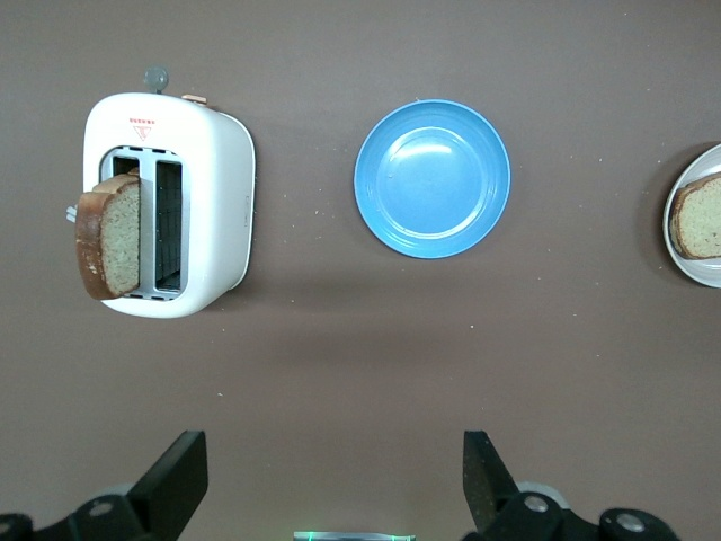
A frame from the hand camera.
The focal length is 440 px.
- object width the plate seen at (432, 166): 7.7 inches.
